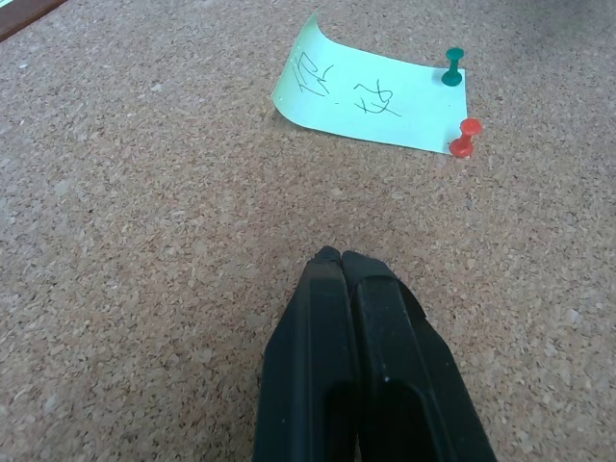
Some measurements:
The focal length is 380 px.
From the camera's point of view, is the red pushpin at (465, 139) more than 300 mm away?
no
What's the range from the camera to the green pin at (453, 65)? Report lengths in millimetres. A rough figure will do.
149 mm
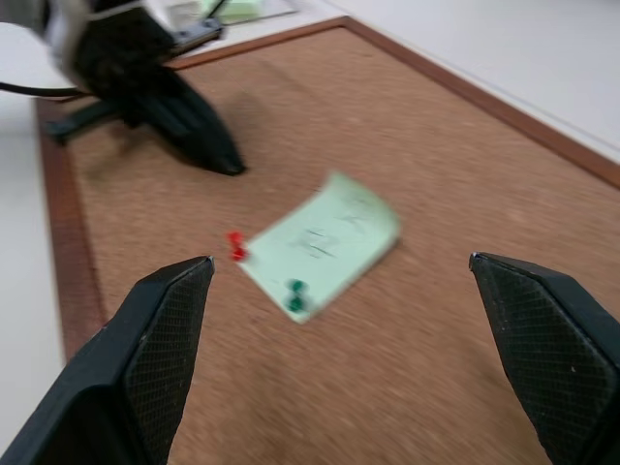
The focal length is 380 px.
From the camera's point of view, is the note at (325, 242) more than 100 mm away?
yes
What's the range from the camera to the spot at (276, 306)? Report lengths in millimetres. A rough figure will do.
165 mm
